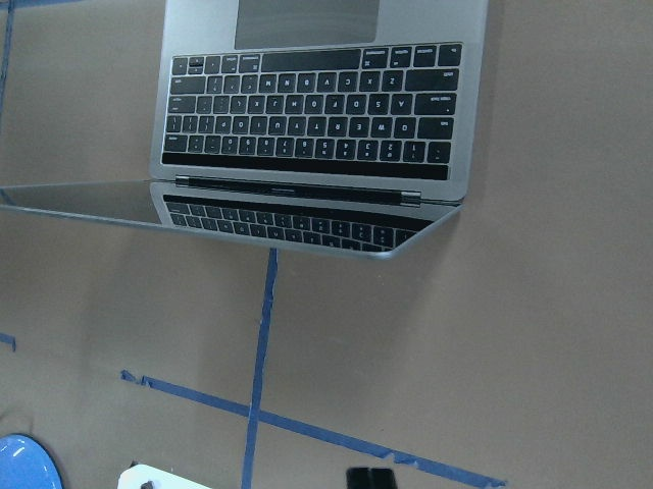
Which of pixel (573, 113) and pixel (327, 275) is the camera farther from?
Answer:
pixel (327, 275)
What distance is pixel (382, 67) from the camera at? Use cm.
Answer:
37.7
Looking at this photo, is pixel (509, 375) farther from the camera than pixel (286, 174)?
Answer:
no
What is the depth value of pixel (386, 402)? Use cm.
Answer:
37.6
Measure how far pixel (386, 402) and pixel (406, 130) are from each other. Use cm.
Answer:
21.6
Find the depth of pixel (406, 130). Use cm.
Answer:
36.8
